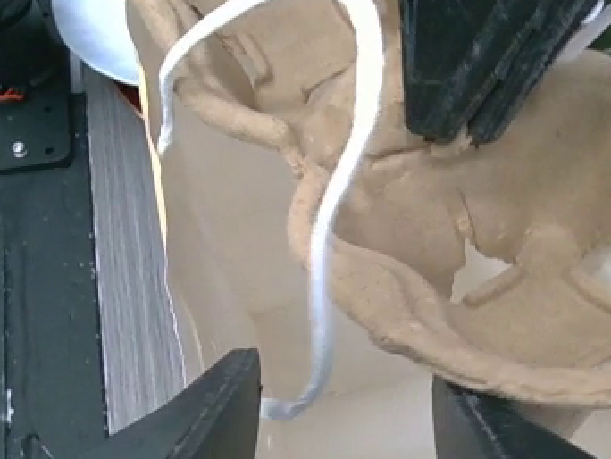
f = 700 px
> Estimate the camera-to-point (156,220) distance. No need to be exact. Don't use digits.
Fifty-one centimetres
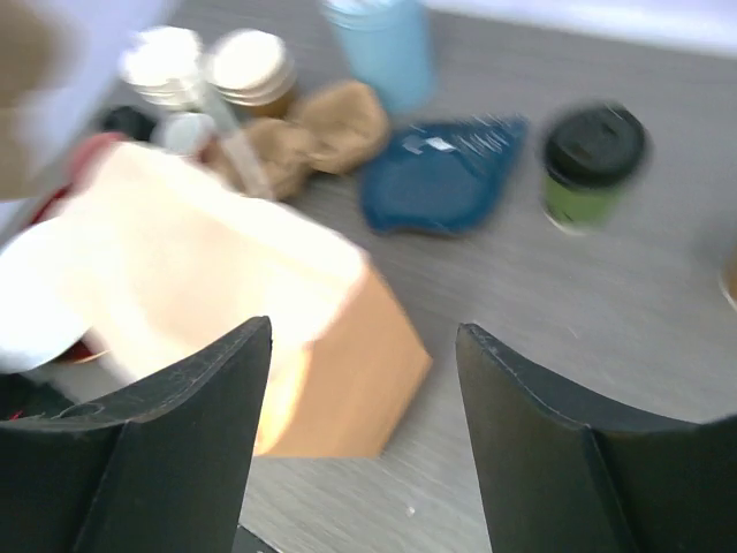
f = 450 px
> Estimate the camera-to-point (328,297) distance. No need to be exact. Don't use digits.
Twenty-two centimetres
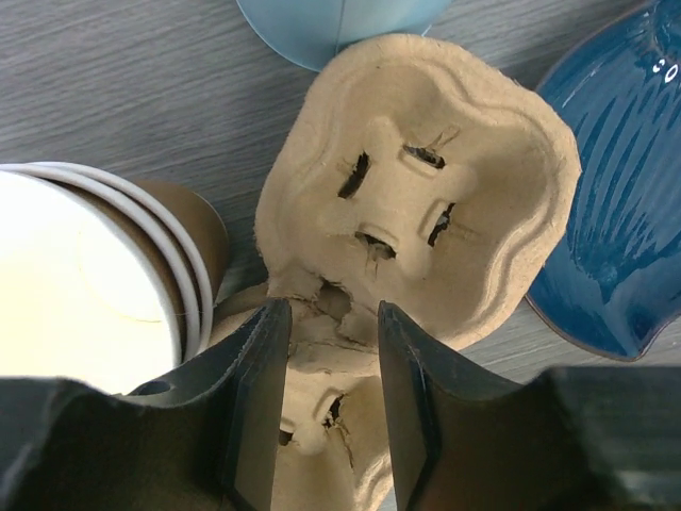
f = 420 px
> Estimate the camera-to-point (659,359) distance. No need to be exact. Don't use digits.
Twenty-five centimetres
